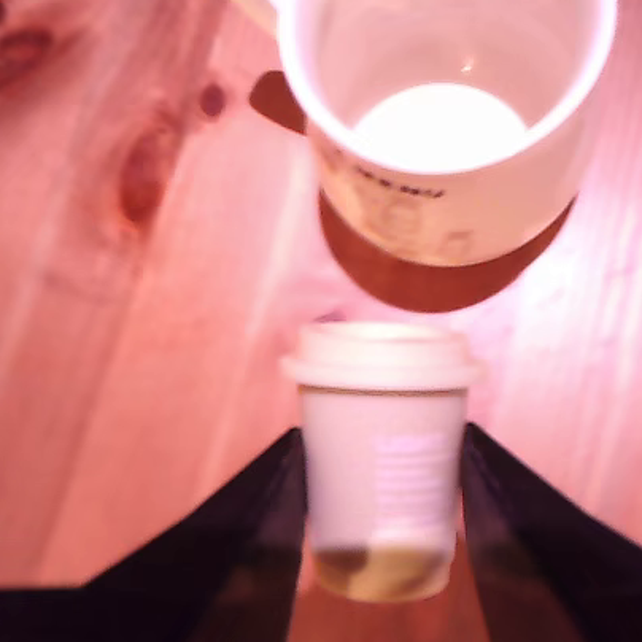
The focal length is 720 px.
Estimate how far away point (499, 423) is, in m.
0.251
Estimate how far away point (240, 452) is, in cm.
25.8
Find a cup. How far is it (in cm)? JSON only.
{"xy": [383, 385], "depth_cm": 10.7}
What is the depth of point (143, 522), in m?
0.257
